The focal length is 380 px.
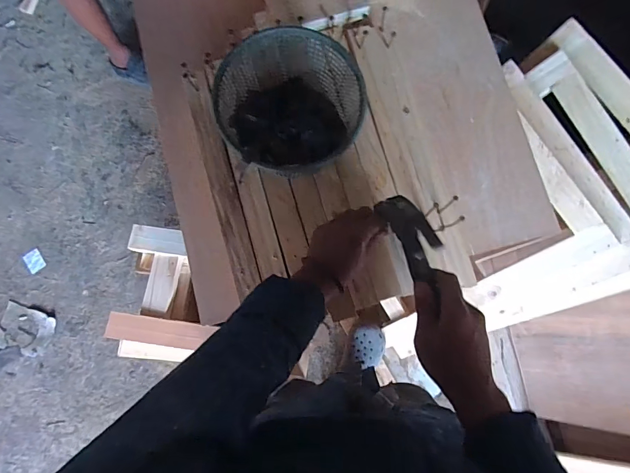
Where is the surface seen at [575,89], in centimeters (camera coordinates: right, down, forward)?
(58.9, -33.1, 85.9)

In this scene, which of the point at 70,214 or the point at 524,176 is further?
the point at 70,214

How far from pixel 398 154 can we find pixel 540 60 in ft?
1.983

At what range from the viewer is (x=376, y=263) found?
20.62 inches

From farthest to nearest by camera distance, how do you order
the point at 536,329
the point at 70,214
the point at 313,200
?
1. the point at 70,214
2. the point at 536,329
3. the point at 313,200

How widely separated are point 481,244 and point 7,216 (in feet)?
5.086

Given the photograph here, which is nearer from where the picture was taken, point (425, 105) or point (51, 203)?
point (425, 105)

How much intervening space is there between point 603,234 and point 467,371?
26.50 inches

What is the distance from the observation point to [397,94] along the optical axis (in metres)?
0.584

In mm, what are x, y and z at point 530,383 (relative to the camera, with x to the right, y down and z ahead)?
(655, 446, 1155)

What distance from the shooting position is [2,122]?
4.617ft

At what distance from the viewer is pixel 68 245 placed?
1.315 m

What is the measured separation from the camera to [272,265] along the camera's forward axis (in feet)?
1.755

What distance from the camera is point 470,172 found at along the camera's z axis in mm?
622

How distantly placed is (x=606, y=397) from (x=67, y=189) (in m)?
1.790

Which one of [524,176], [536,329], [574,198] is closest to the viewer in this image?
[524,176]

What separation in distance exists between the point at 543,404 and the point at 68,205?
167.4cm

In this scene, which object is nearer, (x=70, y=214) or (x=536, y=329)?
(x=536, y=329)

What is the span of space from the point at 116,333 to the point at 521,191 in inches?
33.69

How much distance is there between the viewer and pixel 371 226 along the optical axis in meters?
0.482

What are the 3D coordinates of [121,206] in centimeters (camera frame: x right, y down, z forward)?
(-68.7, -10.7, 135.1)

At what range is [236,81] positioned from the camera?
49.6cm

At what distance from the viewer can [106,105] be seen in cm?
143.3
